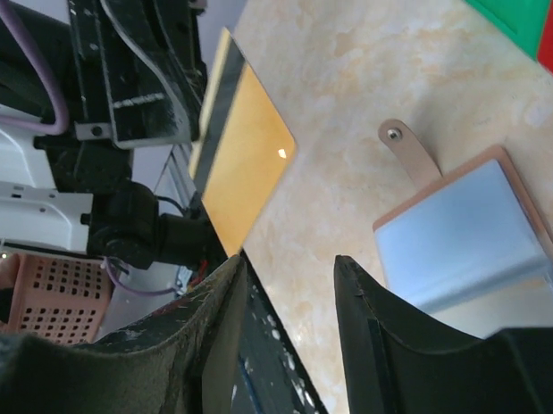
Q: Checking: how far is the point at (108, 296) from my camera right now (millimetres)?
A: 860
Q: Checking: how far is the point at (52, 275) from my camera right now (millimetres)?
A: 808
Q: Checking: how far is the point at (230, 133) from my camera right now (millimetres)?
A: 149
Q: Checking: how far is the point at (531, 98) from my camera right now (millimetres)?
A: 210
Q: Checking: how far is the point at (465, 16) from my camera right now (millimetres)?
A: 261
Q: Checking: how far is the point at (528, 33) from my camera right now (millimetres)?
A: 179
